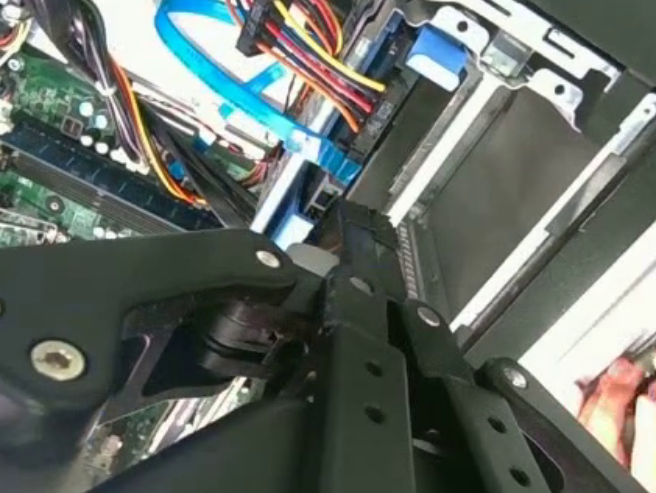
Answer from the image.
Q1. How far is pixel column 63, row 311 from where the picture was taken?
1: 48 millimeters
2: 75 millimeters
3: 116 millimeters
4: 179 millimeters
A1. 2

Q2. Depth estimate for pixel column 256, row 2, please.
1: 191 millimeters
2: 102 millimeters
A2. 1

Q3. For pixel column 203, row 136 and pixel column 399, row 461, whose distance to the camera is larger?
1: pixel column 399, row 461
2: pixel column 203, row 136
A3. 2

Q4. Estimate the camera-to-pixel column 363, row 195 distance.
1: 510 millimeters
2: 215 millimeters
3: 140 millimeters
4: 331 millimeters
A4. 2

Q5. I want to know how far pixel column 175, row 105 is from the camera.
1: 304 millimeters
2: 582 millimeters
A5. 1

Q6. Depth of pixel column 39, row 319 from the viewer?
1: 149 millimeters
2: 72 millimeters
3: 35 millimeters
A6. 2

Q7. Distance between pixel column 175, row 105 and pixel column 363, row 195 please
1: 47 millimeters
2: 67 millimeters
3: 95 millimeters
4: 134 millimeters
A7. 4

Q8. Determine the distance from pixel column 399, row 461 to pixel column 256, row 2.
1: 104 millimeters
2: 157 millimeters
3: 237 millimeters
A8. 2

